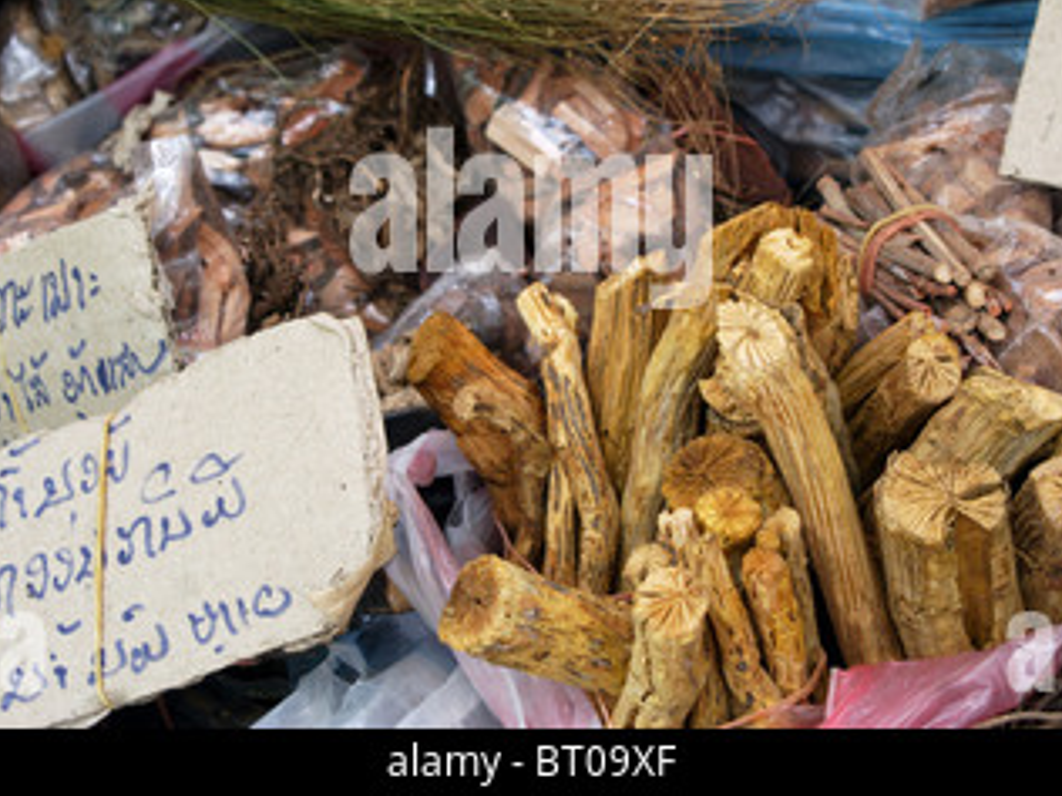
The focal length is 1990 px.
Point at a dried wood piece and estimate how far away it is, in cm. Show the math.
Pixel: (808, 475)
Edges: (744, 300), (882, 659)
Apparent size = sqrt((882 - 744)^2 + (659 - 300)^2) = 385 px
True size: about 13.0 cm
Depth = focal length * true size / apparent size = 1990 * 13.0 / 385 = 67.2 cm
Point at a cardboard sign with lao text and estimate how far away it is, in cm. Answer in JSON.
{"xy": [166, 552], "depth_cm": 69.5}
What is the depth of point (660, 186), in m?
0.864
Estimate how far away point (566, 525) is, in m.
0.720
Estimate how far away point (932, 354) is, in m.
0.683
